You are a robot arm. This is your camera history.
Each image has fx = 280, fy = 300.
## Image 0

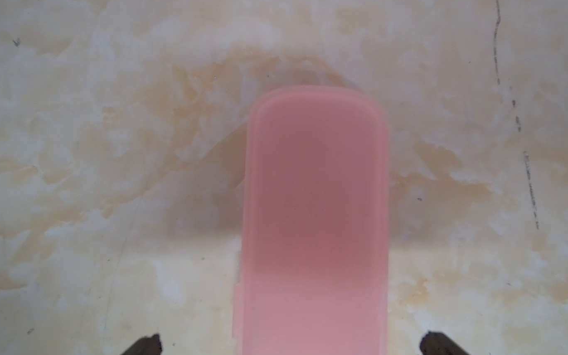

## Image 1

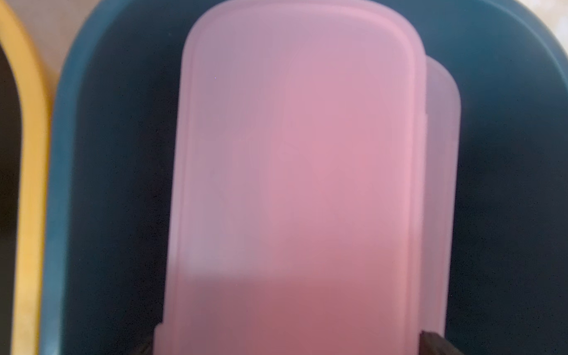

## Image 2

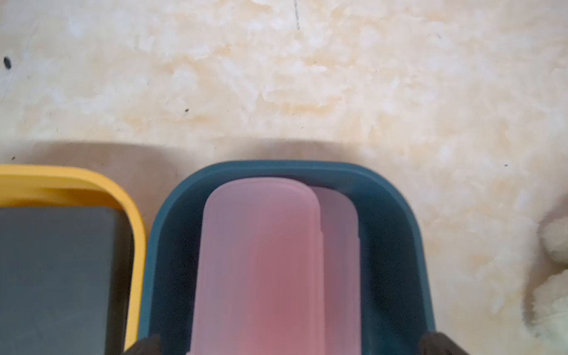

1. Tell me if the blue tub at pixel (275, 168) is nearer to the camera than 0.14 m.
no
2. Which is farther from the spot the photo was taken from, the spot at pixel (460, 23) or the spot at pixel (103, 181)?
spot at pixel (460, 23)
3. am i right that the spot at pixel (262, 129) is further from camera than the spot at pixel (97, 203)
yes
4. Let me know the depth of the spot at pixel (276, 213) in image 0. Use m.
0.147
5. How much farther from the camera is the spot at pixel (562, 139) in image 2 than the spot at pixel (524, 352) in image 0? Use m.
0.146
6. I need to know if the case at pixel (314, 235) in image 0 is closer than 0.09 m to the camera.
no
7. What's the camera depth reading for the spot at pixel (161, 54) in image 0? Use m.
0.173
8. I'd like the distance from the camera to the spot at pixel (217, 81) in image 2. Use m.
0.278
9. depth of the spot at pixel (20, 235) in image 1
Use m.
0.070
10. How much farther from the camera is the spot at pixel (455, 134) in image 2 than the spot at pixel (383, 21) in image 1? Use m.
0.191
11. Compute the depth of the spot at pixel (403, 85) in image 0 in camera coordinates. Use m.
0.171
